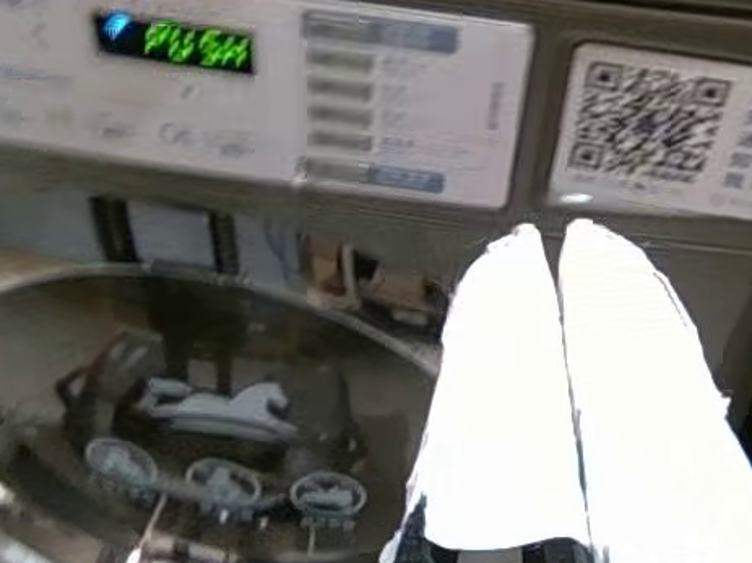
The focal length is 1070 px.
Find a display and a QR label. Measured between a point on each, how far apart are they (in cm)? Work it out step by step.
Display: pixel (163, 41), depth ≈ 45.1 cm
QR label: pixel (682, 122), depth ≈ 46.6 cm
Difference across the image ≈ 22.4 cm
Depth difference = 46.6 − 45.1 = 1.5 cm
Distance = √(difference across the image² + depth difference²) = √(22.4² + 1.5²) = 22.5 cm
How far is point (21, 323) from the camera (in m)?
0.653
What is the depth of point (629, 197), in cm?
50.1
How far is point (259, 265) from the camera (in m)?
0.573
